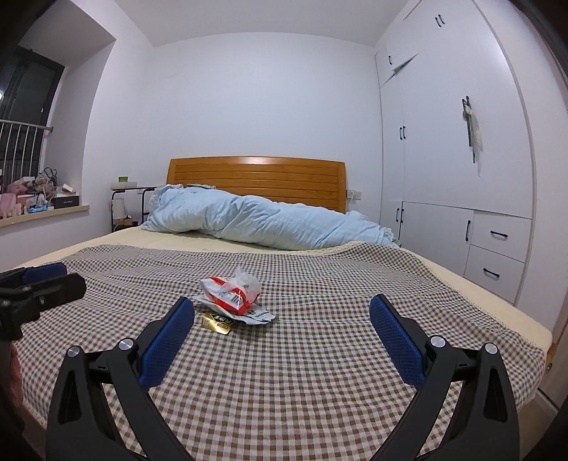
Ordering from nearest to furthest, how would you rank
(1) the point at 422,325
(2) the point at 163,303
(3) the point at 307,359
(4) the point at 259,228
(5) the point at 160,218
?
(3) the point at 307,359, (1) the point at 422,325, (2) the point at 163,303, (4) the point at 259,228, (5) the point at 160,218

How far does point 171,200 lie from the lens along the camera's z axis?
1305 millimetres

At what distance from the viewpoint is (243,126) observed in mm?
1980

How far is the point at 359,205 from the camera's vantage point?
2150mm

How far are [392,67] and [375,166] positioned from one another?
1143 millimetres

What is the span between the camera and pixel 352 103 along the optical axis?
197.4cm

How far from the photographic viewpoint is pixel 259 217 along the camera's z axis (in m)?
0.978

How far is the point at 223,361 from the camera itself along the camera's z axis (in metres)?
0.272

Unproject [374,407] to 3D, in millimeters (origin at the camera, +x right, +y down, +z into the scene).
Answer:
(114, 212, 188)

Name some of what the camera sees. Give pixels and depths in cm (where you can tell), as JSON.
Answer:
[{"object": "window ledge", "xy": [44, 214]}, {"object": "quilt", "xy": [256, 220], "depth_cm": 97.7}, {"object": "gold packet", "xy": [216, 323], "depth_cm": 35.5}, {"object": "checked blanket", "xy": [355, 284], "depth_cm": 59.3}, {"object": "white packet", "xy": [259, 316], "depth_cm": 40.6}, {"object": "headboard", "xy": [256, 177], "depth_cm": 200.3}]

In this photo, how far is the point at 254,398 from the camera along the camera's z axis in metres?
0.210

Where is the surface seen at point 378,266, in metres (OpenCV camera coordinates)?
(0.352, 0.117, 0.741)

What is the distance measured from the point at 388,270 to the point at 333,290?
0.290 meters

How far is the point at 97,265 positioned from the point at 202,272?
39.4cm

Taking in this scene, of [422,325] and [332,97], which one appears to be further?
[332,97]

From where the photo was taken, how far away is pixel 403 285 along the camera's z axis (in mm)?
566

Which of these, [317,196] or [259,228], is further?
[317,196]

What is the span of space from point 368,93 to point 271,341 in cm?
259.7
